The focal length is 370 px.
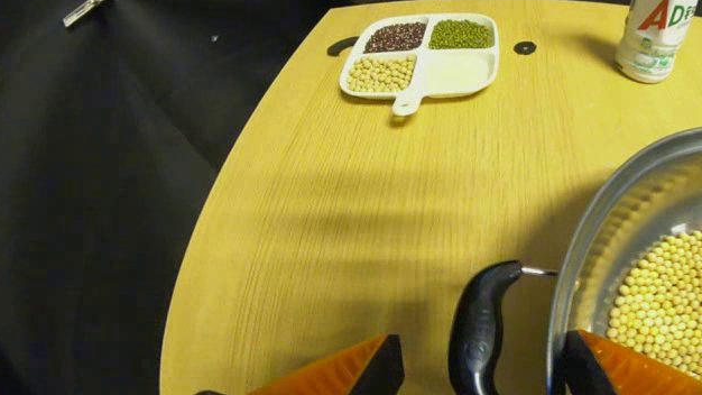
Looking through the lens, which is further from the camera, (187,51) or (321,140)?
(187,51)

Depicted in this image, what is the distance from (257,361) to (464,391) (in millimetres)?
163

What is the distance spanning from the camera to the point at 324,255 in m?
0.257

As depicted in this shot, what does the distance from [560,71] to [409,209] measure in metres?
0.232

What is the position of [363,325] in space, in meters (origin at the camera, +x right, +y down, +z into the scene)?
(0.003, 0.092, 0.218)

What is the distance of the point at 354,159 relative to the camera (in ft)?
0.988

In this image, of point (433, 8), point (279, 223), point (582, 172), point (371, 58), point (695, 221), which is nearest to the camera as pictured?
point (695, 221)

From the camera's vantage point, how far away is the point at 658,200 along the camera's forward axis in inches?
6.12

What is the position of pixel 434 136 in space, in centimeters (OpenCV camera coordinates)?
(6.9, -5.9, 29.2)

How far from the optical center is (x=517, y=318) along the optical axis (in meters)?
0.189

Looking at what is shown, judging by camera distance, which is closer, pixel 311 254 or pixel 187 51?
pixel 311 254

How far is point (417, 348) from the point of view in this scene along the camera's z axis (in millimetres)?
199

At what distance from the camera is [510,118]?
280 millimetres

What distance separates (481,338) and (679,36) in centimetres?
35.0

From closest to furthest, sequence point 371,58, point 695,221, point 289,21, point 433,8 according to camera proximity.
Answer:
point 695,221 < point 371,58 < point 433,8 < point 289,21

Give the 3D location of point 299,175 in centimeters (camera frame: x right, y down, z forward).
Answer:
(-4.5, -2.0, 30.9)

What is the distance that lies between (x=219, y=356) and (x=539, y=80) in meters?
0.396

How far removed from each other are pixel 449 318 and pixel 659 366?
0.134 meters

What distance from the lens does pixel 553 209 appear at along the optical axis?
0.725ft

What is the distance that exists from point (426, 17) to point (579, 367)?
1.416ft

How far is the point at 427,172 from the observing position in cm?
27.3

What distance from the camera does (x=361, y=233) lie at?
25.8 centimetres

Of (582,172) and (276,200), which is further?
(276,200)
